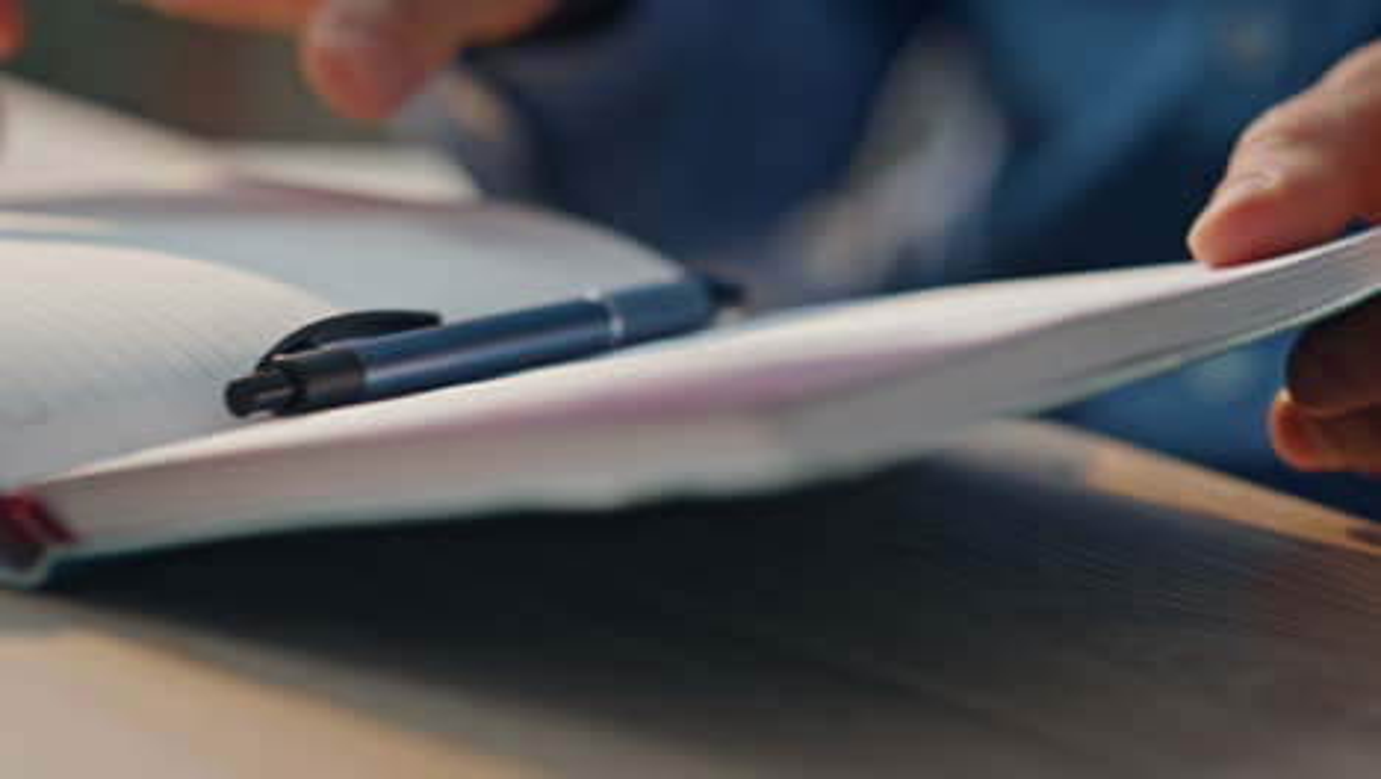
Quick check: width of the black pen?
0.5 inches
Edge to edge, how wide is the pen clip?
0.2 inches
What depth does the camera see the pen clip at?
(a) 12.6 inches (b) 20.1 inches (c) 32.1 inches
b
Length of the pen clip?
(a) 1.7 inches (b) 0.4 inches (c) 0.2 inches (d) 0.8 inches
a
